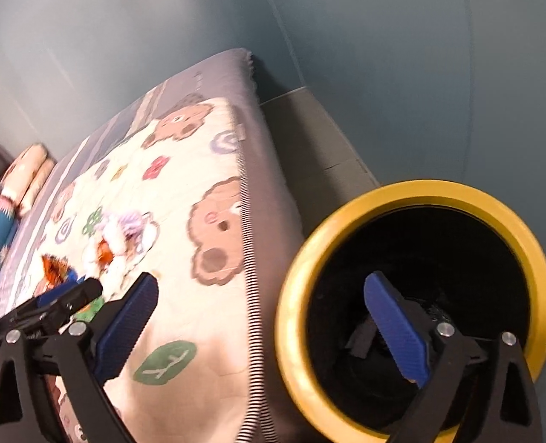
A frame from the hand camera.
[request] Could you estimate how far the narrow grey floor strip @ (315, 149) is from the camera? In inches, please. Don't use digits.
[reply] Forty-seven inches
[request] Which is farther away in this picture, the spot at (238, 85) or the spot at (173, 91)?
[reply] The spot at (173, 91)
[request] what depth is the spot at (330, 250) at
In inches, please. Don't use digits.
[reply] Ten inches
